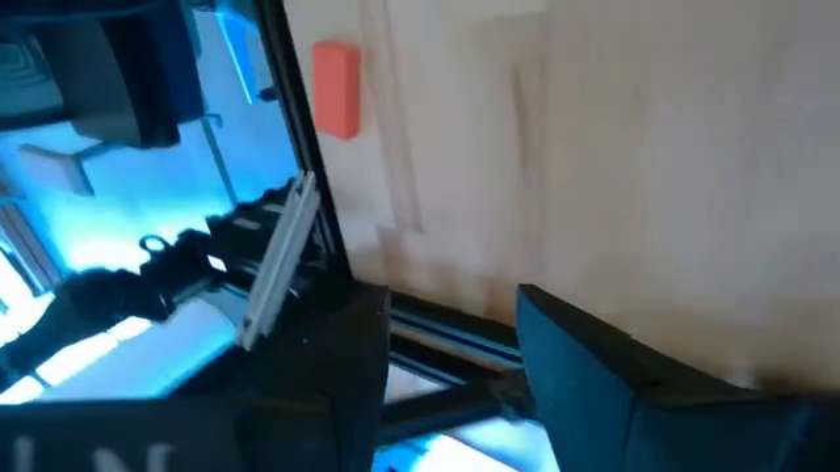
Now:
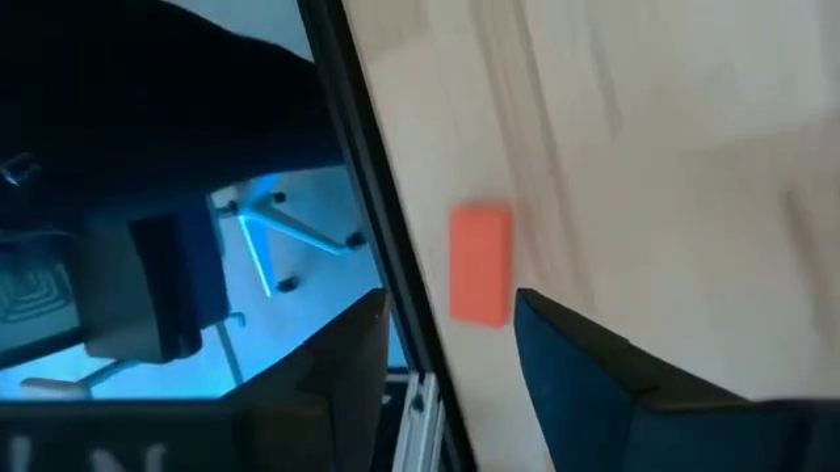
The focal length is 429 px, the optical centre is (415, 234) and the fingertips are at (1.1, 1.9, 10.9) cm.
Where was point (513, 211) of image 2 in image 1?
[361, 55]
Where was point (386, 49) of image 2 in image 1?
out of view
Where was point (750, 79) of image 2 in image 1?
out of view
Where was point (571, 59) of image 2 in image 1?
out of view
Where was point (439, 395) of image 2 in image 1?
[316, 185]
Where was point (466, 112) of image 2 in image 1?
out of view
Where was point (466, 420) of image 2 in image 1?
[334, 203]
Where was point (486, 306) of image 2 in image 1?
[339, 123]
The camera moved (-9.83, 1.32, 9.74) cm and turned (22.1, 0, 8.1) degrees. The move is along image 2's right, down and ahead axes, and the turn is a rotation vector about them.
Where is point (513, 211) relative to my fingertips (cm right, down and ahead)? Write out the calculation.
Match in image 1: (361, 55)
Lens distortion: small
Corrected for the turn = (361, 55) rotated by (-22.1, 0, -8.1) degrees = (353, 238)
Parallax in x = 353 - 513 = -160 px
Pixels from centre = 353 - 415 = -62 px
Depth = (focal length * move right - pixels from centre * move ahead) / parallax = (429 * (-9.83) - (-62) * 9.74) / (-160) = (-4217.07 - (-603.88)) / (-160) = -3613.19 / (-160) = 22.6 cm
Right of the camera = (x - centre x) * depth / focal length = (513 - 415) * 22.6 / 429 = 5.2 cm
Down from the camera = (y - centre y) * depth / focal length = (211 - 234) * 22.6 / 429 = -1.2 cm
Offset = (right, down, depth) - fingertips = (5.2, -1.2, 22.6) - (1.1, 1.9, 10.9) = (4.1, -3.1, 11.7) cm
Is that point where the fingertips would close? no
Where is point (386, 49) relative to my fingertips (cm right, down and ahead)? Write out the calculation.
Match in image 1: out of view, so can't triangulate
Estimated depth: about 23.5 cm
Right of the camera = (x - centre x) * depth / focal length = (386 - 415) * 23.5 / 429 = -1.6 cm
Down from the camera = (y - centre y) * depth / focal length = (49 - 234) * 23.5 / 429 = -10.1 cm
Offset = (right, down, depth) - fingertips = (-1.6, -10.1, 23.5) - (1.1, 1.9, 10.9) = (-2.7, -12.0, 12.6) cm
Is that point where the fingertips would close? no
